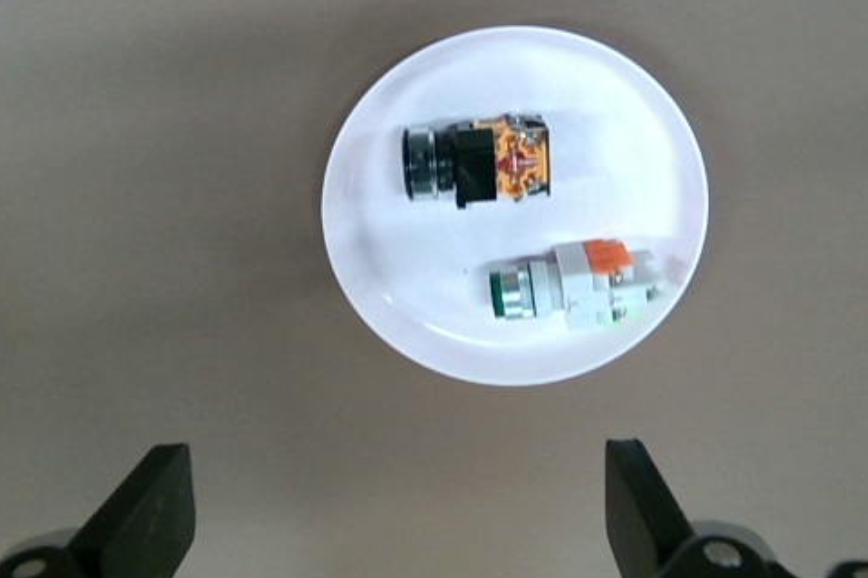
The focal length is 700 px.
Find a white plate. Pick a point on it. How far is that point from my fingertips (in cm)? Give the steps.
Where the fingertips would meet: pixel (398, 453), depth ≈ 16.4 cm
White plate: pixel (410, 260), depth ≈ 36.3 cm
Forward = object depth − fingertip depth = 36.3 − 16.4 = 19.9 cm
Right of the fingertips ≈ -0.7 cm
Down from the fingertips ≈ -2.8 cm
Total distance = √(forward² + right² + down²) = √(19.9² + (-0.7)² + (-2.8)²) = 20.1 cm
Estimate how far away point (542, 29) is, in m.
0.307
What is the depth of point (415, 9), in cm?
32.4
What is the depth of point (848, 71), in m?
0.323
